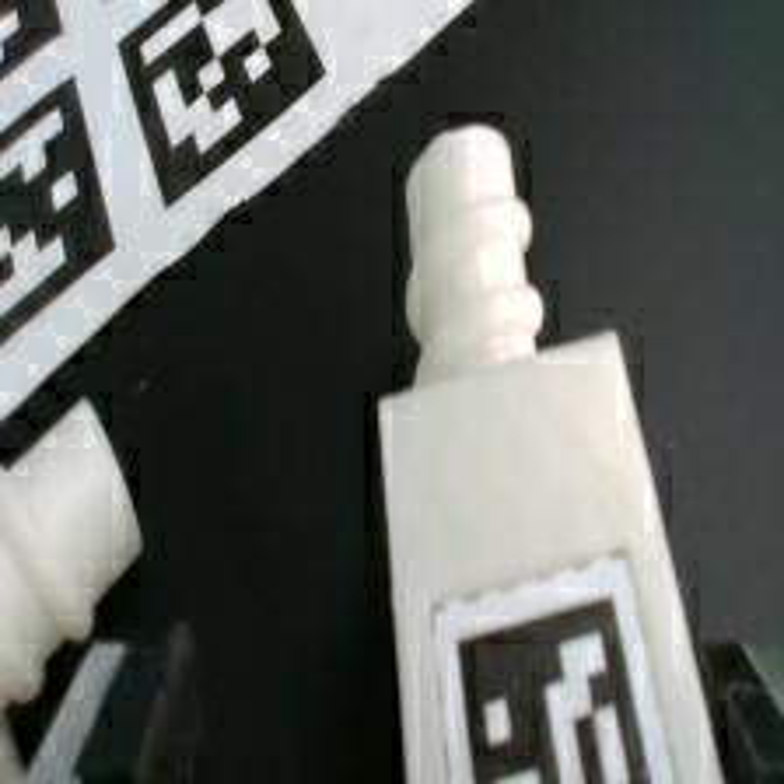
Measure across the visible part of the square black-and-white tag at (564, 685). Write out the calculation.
True size ≈ 2.5 cm
Opposite edges: (445, 710), (647, 668)
Size in the image = sqrt((647 - 445)^2 + (710 - 668)^2) = 206 px
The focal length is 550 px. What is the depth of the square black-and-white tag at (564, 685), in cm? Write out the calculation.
Depth = focal length * true size / size in the image = 550 * 2.5 / 206 = 6.7 cm
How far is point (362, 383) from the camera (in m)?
0.123
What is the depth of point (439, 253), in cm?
9.6
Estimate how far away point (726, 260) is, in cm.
12.3
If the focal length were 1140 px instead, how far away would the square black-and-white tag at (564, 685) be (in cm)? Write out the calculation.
Depth = focal length * true size / size in the image = 1140 * 2.5 / 206 = 13.8 cm
